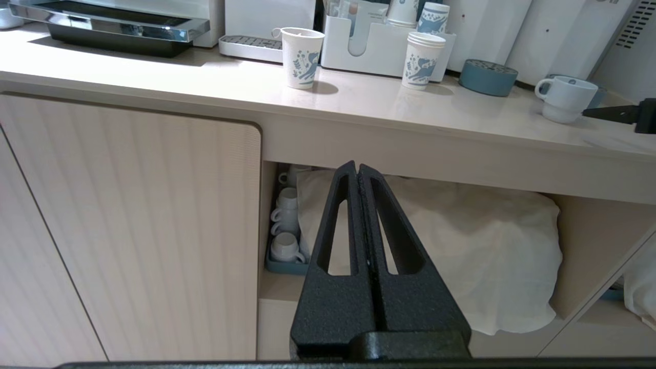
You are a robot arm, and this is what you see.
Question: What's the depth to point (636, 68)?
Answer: 84.6cm.

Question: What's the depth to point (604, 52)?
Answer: 93.2cm.

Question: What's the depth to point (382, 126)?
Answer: 54.5cm.

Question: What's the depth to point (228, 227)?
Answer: 65.0cm.

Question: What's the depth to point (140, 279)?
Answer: 73.0cm.

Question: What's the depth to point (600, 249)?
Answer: 80.7cm.

